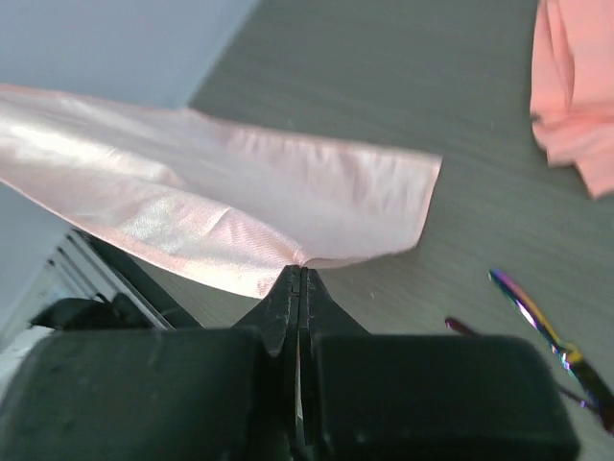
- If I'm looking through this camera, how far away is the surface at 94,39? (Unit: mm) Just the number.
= 624
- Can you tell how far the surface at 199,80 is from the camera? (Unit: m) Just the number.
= 0.695
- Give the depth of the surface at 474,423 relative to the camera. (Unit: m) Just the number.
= 0.030
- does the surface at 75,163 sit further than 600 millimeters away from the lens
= nope
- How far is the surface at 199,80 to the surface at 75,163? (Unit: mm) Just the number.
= 499
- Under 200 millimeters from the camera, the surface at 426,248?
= nope
